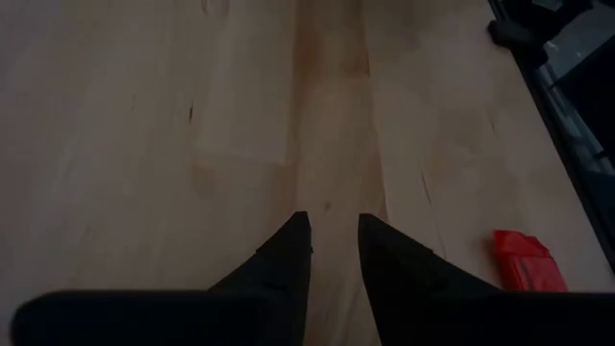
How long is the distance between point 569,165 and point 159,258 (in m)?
0.263

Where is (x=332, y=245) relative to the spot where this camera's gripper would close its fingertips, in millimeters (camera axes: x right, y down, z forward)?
(-1, 11, 25)

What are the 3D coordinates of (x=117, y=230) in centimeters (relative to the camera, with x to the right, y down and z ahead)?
(-6.9, 2.0, 11.1)

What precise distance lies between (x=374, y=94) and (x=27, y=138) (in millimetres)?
167

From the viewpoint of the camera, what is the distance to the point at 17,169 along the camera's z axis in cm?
11.1

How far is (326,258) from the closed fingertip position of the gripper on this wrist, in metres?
0.026

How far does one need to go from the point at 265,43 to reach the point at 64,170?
0.120 m

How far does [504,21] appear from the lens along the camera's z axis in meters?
0.284

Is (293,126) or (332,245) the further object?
(293,126)

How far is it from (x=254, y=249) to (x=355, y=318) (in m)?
0.048

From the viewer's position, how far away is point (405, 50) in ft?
0.730

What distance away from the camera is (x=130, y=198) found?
118 millimetres

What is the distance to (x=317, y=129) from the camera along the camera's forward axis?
0.533ft

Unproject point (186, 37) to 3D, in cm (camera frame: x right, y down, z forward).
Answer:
(-6.6, -7.4, 16.5)

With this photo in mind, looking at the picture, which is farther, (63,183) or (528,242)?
(528,242)

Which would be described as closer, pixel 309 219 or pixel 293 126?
pixel 309 219

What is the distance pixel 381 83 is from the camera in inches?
7.74

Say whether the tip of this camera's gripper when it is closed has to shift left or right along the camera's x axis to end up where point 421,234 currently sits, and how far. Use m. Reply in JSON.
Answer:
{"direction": "right", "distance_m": 0.044}

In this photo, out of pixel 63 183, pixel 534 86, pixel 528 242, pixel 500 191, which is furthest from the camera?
pixel 534 86

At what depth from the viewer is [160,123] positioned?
13.7 centimetres

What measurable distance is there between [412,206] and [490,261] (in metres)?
0.048

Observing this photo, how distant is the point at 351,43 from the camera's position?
0.678 ft

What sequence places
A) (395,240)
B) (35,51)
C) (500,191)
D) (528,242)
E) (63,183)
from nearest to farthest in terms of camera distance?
(395,240) → (63,183) → (35,51) → (528,242) → (500,191)

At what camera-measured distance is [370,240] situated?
90mm

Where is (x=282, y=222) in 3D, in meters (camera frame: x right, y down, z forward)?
(-0.012, 0.020, 0.132)

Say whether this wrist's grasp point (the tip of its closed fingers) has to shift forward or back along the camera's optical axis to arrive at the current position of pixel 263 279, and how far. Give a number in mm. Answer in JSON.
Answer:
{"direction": "back", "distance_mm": 47}

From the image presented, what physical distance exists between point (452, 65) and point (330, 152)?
0.142 metres
